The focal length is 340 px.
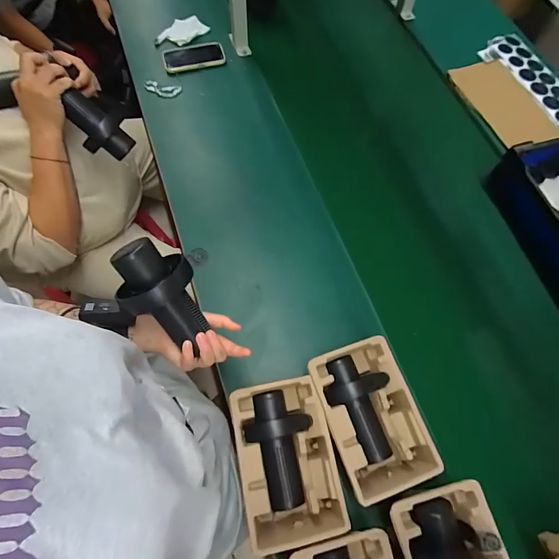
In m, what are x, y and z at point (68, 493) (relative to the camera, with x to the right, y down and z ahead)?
(-0.126, 0.128, 0.206)

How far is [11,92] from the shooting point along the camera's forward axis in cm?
59.6

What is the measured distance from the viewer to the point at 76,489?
0.21m

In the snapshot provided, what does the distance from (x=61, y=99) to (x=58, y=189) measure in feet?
0.53

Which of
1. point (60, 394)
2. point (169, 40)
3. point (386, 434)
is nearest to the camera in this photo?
point (60, 394)

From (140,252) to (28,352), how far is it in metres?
0.20

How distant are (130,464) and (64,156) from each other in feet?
1.95

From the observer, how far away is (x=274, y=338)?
35.73 inches

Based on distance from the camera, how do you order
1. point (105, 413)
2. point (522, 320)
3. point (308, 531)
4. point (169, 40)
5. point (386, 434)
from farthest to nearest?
point (169, 40)
point (522, 320)
point (386, 434)
point (308, 531)
point (105, 413)

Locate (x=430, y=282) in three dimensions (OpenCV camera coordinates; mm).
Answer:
(359, 6, 820)

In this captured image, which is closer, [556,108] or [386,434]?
[386,434]

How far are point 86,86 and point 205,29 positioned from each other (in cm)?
46.5

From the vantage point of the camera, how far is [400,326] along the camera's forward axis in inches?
33.73

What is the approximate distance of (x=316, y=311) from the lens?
2.948 feet

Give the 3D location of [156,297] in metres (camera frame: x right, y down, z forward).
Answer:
(-0.147, 0.021, 0.412)

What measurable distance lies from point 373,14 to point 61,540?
4.455 ft

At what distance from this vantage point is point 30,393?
0.23m

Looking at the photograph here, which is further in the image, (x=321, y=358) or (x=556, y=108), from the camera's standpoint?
(x=556, y=108)

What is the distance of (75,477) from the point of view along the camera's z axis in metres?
0.22

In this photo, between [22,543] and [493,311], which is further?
[493,311]

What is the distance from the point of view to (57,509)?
0.20m

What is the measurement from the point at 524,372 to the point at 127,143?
0.98 metres

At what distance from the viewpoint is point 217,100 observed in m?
0.96
